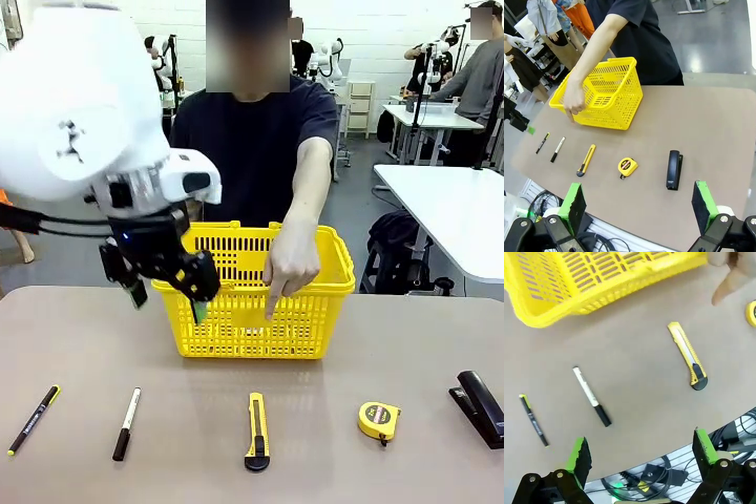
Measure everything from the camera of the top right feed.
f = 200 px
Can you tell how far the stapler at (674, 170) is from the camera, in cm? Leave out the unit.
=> 57.4
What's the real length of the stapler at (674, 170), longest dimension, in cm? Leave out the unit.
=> 12.0
